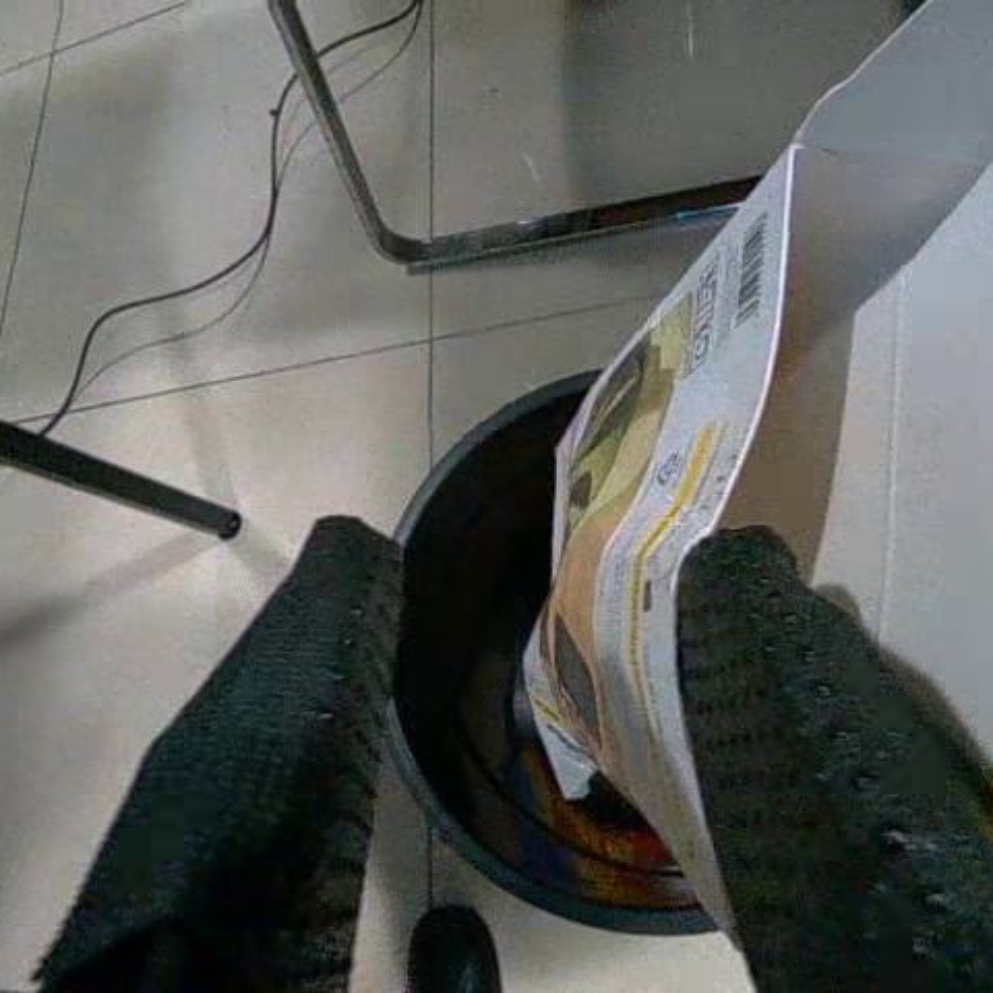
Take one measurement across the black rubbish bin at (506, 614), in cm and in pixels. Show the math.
True size: about 21.7 cm
Opposite edges: (469, 433), (569, 920)
Size in the image = sqrt((569 - 469)^2 + (920 - 433)^2) = 497 px
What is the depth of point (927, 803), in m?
0.060
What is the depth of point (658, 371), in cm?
16.6
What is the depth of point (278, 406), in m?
0.775
